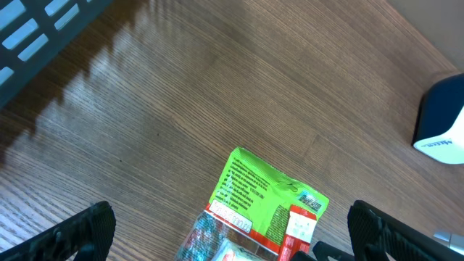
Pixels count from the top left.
### distance gripper fingertips→the green packet? (in millimeters) Reply in plain English.
Roughly 163 millimeters.

